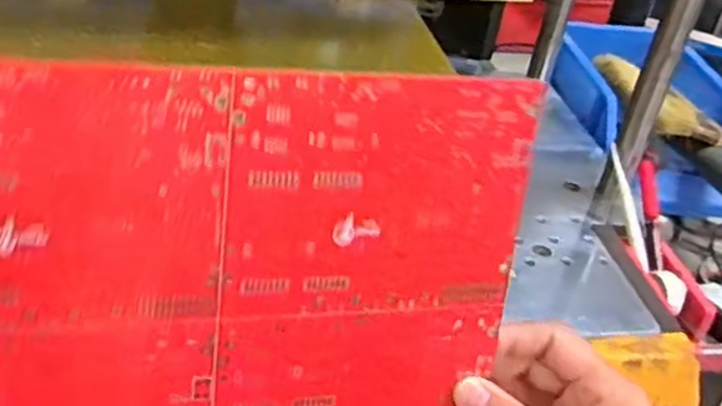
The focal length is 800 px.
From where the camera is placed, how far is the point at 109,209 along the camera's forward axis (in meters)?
0.295

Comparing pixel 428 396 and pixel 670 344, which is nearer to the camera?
pixel 428 396

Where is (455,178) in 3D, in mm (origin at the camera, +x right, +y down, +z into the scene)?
(39, -11, 338)

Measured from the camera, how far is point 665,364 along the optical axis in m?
0.543

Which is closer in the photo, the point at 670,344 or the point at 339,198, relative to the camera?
the point at 339,198

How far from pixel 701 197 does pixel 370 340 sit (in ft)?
1.714

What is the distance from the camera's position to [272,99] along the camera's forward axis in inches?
11.82

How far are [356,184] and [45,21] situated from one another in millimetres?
410

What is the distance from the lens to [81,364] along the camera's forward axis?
313mm

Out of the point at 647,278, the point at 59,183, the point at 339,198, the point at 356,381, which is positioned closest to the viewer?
the point at 59,183

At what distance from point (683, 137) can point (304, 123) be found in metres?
0.547

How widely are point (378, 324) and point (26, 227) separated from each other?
0.152 meters

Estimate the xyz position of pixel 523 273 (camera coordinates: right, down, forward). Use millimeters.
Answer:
(117, 51, 596)

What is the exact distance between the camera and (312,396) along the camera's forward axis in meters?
0.356

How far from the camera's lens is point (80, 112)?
279mm

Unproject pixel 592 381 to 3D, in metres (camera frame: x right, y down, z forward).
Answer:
(0.101, 0.078, 0.365)

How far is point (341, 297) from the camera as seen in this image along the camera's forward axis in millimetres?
340

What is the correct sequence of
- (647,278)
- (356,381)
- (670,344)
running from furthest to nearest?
1. (647,278)
2. (670,344)
3. (356,381)

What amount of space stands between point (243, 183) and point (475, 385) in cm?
14.9

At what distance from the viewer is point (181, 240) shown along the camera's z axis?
1.009ft

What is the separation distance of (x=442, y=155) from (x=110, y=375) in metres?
0.162

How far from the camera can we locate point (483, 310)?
0.367 m
